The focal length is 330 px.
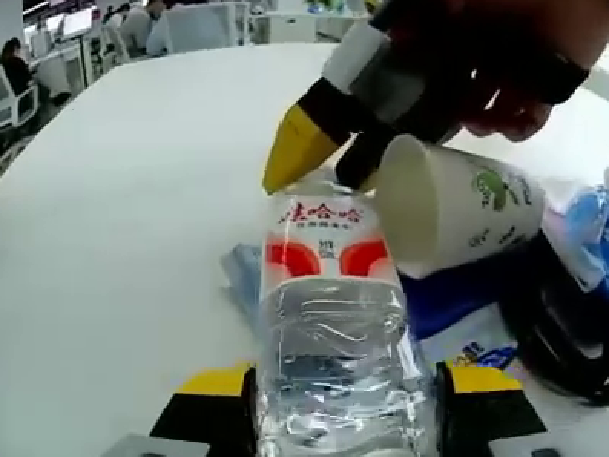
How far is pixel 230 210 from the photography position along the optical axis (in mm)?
229

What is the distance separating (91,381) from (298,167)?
0.512 feet

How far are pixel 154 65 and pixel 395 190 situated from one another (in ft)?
2.64

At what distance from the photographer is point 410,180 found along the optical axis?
0.14 meters

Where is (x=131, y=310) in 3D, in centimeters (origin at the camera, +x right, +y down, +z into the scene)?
(-9.8, 4.5, 16.0)

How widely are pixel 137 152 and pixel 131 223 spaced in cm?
12.7

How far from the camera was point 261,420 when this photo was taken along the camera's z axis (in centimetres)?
8.4

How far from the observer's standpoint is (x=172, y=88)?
1.616ft

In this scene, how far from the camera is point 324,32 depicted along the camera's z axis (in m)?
3.59

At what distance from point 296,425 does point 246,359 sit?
0.07m

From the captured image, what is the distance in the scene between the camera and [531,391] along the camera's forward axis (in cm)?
11.8

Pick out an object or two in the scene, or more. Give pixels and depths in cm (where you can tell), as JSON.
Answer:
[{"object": "clear water bottle", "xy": [341, 373]}, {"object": "blue packet", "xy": [467, 309], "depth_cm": 15.2}, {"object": "white table", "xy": [106, 250], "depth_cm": 19.5}, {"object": "white paper cup", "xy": [459, 207], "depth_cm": 13.1}]

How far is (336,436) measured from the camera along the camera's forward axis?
78mm

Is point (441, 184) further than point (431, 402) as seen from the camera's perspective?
Yes

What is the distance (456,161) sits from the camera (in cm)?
13.7

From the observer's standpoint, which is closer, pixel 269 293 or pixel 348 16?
pixel 269 293

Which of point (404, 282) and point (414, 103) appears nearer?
point (414, 103)

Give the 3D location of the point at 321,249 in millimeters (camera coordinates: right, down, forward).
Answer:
(6, 8, 118)
